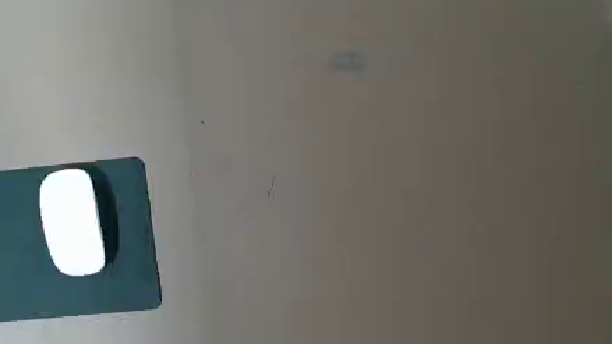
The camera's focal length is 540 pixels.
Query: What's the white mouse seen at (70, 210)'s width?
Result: 6.0 centimetres
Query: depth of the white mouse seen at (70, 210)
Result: 56.4 centimetres
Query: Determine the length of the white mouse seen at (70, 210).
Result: 11.3 centimetres
